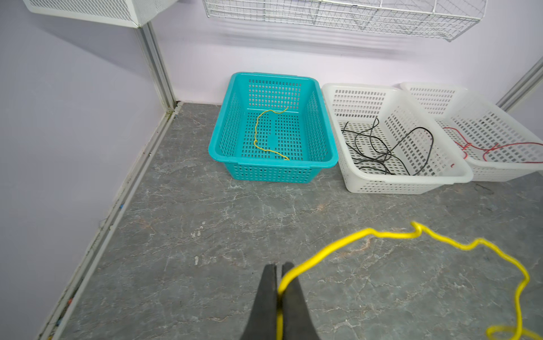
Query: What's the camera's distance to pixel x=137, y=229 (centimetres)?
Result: Around 37.5 cm.
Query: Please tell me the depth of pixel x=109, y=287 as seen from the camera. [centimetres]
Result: Around 31.5 cm.
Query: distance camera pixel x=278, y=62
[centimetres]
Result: Around 59.7 cm.
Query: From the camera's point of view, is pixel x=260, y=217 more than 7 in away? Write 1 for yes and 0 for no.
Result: 1
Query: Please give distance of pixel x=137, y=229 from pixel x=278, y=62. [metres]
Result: Around 0.552 m.
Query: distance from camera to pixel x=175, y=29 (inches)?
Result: Around 21.0 in.
